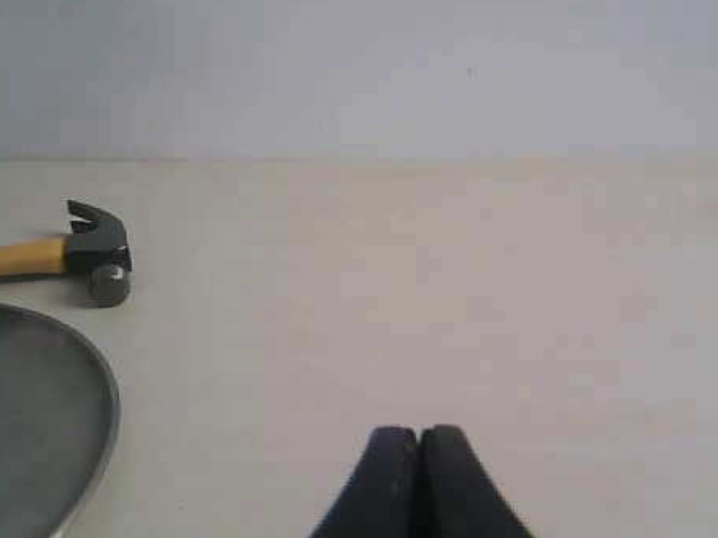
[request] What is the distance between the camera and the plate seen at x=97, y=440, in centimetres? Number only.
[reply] 39.6
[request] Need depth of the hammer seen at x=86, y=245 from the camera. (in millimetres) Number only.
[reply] 535
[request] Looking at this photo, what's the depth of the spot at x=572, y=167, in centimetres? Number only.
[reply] 68.6
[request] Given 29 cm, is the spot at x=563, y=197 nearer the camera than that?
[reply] No.
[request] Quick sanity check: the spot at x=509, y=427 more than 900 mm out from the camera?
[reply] No.
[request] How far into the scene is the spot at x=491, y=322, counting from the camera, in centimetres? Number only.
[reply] 48.8
